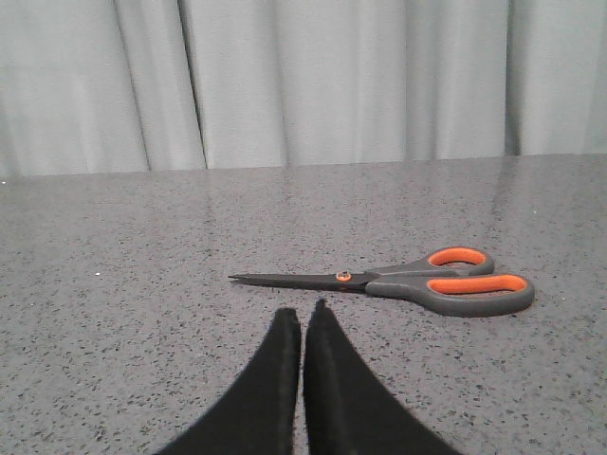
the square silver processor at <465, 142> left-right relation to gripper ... Not in frame
scissors (x, y) ... <398, 282>
